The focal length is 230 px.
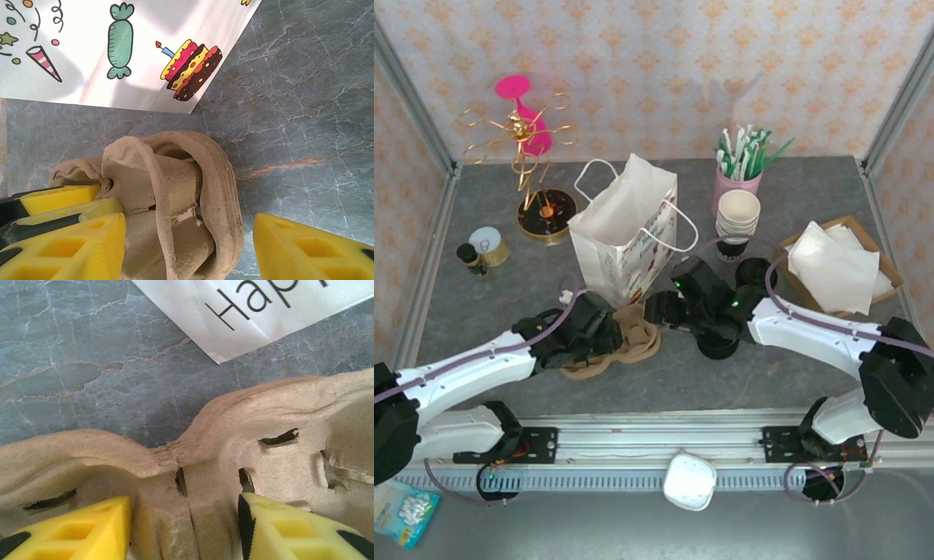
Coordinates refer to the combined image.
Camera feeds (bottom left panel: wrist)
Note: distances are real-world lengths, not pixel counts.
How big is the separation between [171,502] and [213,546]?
22 mm

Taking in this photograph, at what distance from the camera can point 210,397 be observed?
0.158 metres

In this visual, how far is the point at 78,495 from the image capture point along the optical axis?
10.8 centimetres

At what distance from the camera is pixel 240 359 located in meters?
0.165

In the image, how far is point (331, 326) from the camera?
0.195 metres

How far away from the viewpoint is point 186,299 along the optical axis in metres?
0.116

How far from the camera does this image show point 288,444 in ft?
0.387

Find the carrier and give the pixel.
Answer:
[234, 437]

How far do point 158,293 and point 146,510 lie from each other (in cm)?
11.4

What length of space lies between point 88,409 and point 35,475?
47 millimetres

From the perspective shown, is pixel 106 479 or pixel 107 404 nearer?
pixel 106 479

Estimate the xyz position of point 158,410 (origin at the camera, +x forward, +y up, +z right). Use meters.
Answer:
(0.146, 0.006, -0.016)

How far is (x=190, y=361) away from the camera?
0.152 meters

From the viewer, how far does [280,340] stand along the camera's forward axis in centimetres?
17.7

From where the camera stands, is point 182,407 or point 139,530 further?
point 182,407

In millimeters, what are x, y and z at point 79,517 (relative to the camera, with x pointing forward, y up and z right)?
(73, -31, -33)
